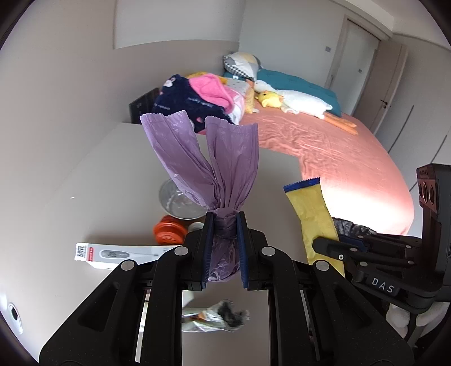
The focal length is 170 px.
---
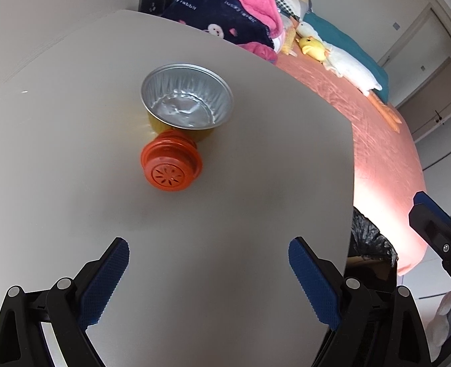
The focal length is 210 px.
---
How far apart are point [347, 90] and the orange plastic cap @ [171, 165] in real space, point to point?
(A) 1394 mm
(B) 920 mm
A

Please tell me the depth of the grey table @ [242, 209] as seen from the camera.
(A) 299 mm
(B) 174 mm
B

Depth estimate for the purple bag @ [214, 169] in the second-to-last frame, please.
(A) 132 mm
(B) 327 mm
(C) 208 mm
A

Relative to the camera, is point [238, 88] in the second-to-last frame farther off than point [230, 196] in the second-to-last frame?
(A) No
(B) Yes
B

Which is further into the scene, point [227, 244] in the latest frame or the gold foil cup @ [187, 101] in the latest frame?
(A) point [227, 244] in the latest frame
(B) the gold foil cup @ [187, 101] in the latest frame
B

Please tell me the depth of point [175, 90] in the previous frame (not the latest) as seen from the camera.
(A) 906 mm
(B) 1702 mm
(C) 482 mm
C

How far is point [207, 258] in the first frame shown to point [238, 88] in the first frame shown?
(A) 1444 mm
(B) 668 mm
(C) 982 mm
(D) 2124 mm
A

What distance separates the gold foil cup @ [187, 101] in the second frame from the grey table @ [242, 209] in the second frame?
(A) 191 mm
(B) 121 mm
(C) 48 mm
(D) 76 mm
B

